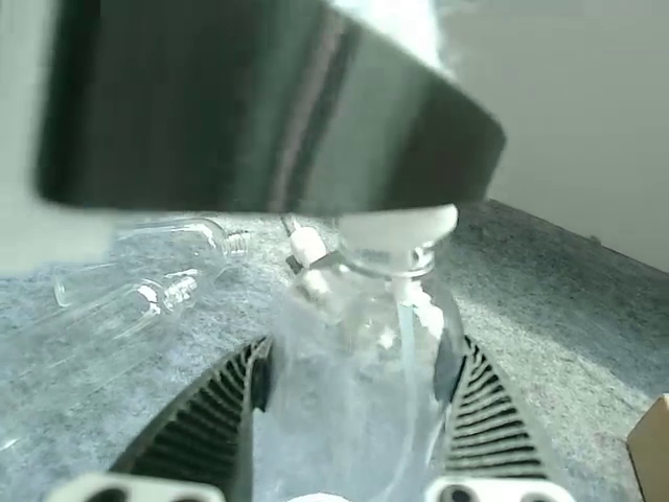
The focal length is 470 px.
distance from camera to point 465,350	12 centimetres
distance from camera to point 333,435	12 centimetres
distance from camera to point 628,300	37 centimetres
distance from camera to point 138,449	8 centimetres
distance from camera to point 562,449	25 centimetres
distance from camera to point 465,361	11 centimetres
